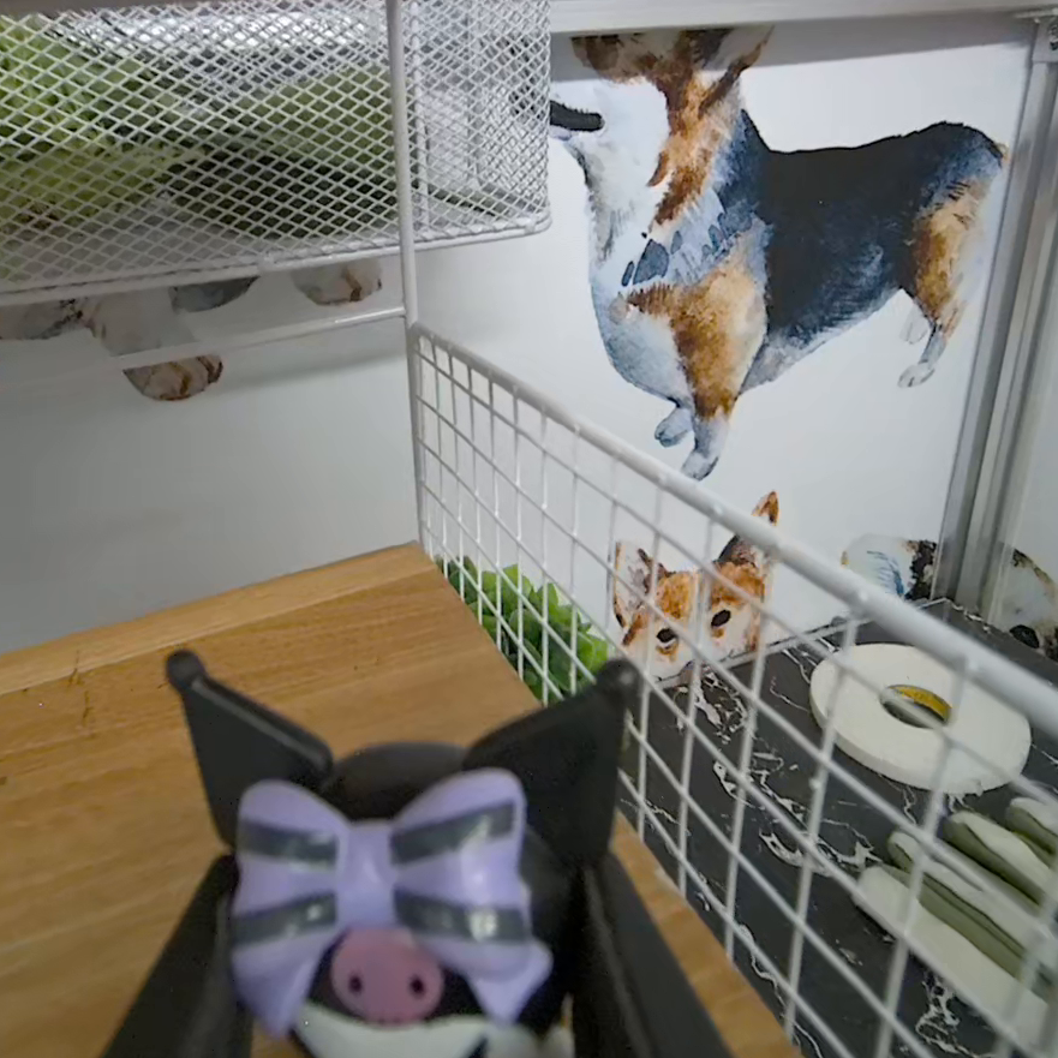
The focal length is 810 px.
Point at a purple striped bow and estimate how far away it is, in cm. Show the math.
Position in the image: (414, 871)
Edges: (231, 910), (527, 893)
Span in the image = sqrt((527 - 231)**2 + (910 - 893)**2) = 296 px
Physical span ~ 2.7 cm
Depth = focal length * physical span / span in the image = 810 * 2.7 / 296 = 7.4 cm
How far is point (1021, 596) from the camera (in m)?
0.635
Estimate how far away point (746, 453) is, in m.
0.571
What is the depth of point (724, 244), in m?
0.513
